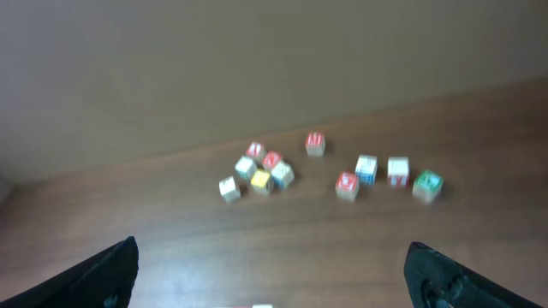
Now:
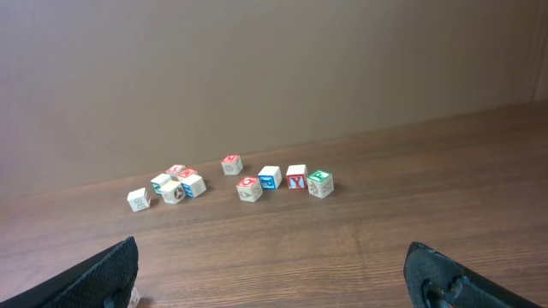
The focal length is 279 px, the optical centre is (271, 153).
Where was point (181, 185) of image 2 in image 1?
[272, 177]
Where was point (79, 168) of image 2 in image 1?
[149, 142]
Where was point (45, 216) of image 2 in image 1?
[139, 198]
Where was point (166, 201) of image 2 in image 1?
[256, 191]
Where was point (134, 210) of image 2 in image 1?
[226, 199]
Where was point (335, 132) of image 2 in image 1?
[426, 97]
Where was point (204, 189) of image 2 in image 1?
[292, 177]
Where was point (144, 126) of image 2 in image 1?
[211, 103]
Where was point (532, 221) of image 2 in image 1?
out of view
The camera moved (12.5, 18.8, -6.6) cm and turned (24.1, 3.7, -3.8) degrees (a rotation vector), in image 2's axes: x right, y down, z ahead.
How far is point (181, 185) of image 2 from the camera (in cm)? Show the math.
Match in image 1: (272, 177)
Lens distortion: small
Corrected for the turn = (272, 177) rotated by (-24.1, -3.7, 3.8) degrees = (246, 307)
Disparity in y = 307 - 185 = 122 px
Pixels from centre = 307 - 153 = 154 px
Depth = (focal length × move down - pixels from centre × move ahead) / disparity = (279 × 18.8 - 154 × (-6.6)) / 122 = (5245.2 - (-1016.4)) / 122 = 6261.6 / 122 = 51.3 cm
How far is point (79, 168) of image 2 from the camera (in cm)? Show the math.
Match in image 1: (149, 142)
Lens distortion: small
Corrected for the turn = (149, 142) rotated by (-24.1, -3.7, 3.8) degrees = (114, 256)
Disparity in y = 256 - 168 = 88 px
Pixels from centre = 256 - 153 = 103 px
Depth = (focal length × move down - pixels from centre × move ahead) / disparity = (279 × 18.8 - 103 × (-6.6)) / 88 = (5245.2 - (-679.8)) / 88 = 5925 / 88 = 67.3 cm
